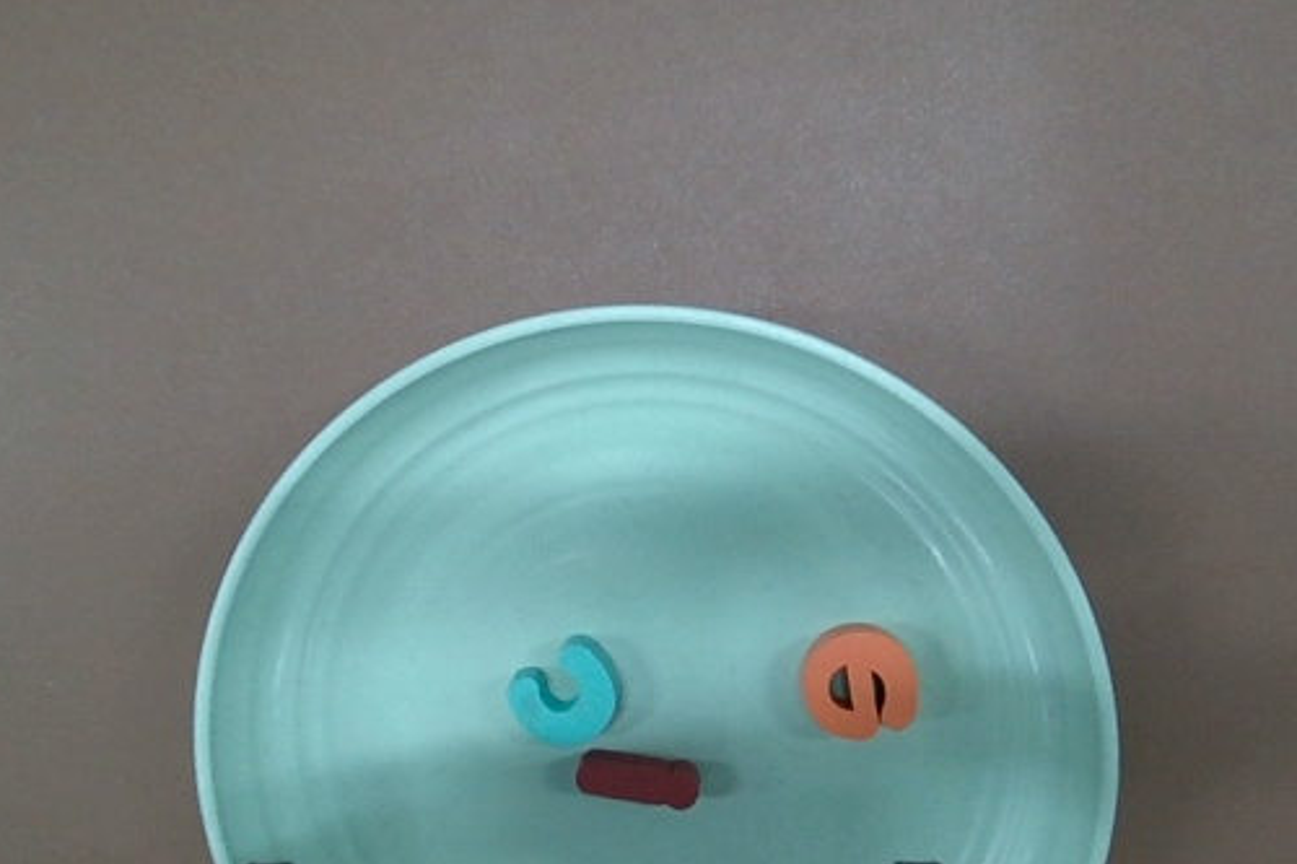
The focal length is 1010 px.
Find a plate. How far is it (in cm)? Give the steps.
Position in the image: (680, 486)
Opposite edges: (198, 710), (1114, 710)
Size in pixels = 1114 - 198 = 916 px
Real size ≈ 19.4 cm
Distance from the camera = focal length * real size / size in pixels = 1010 * 19.4 / 916 = 21.4 cm
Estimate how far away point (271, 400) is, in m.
0.236
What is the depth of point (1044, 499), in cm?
22.7
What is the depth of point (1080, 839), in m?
0.212
